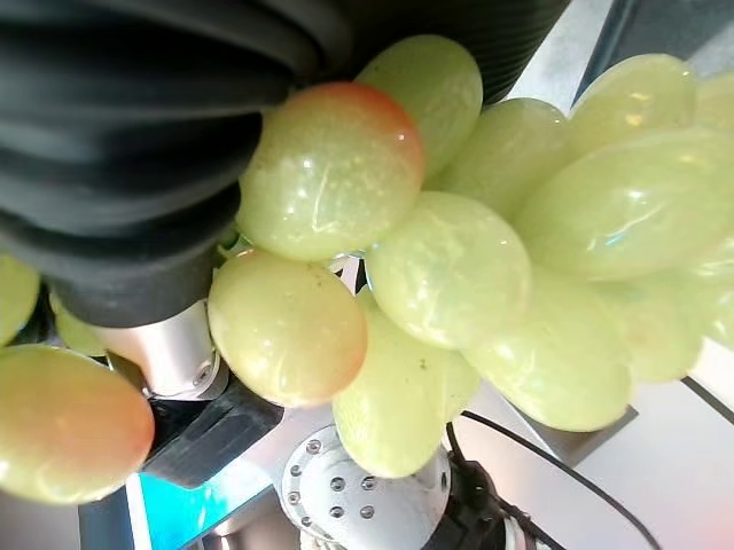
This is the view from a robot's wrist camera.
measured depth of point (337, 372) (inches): 3.1
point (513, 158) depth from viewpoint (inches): 3.2
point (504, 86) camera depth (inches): 3.7
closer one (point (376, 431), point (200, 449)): point (376, 431)
